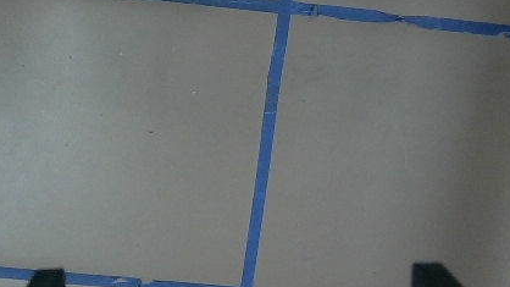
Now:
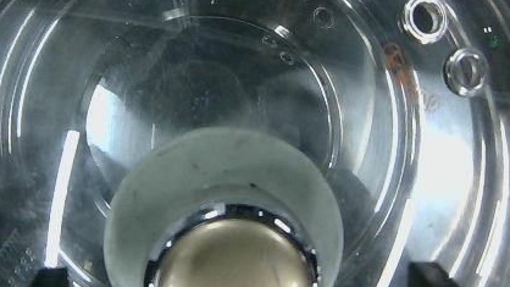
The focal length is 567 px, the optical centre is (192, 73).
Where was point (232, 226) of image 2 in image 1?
out of view
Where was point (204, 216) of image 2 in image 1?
out of view
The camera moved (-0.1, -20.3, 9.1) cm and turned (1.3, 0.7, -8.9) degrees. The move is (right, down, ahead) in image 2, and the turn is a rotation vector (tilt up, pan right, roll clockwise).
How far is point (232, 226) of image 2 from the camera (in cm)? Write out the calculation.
In image 1: out of view, so can't triangulate
Estimated depth: about 13.6 cm
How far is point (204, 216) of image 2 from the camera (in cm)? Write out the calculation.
In image 1: out of view, so can't triangulate
Estimated depth: about 13.8 cm
